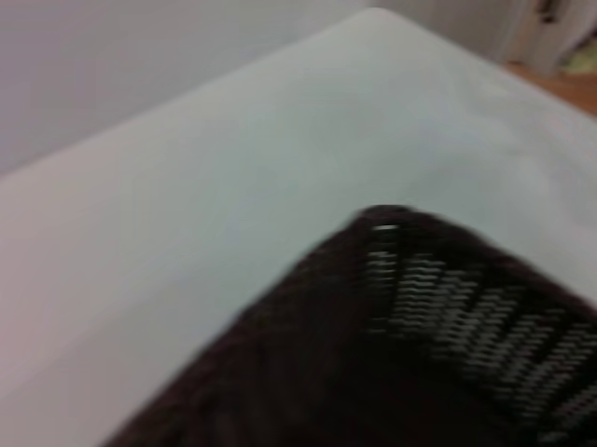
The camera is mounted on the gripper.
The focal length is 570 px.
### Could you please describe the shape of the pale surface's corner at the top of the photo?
It is a slightly rounded corner where two straight edges meet.

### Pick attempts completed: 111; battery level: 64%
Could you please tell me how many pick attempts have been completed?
111 pick attempts

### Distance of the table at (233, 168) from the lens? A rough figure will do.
Roughly 0.50 m

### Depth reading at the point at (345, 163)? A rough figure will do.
Roughly 0.52 m

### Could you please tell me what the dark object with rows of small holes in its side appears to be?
It appears to be a dark woven or mesh-sided basket.

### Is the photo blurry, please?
Yes, it is blurry.

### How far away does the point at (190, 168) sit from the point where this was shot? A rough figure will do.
Roughly 0.49 m

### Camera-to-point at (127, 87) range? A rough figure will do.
Roughly 0.50 m

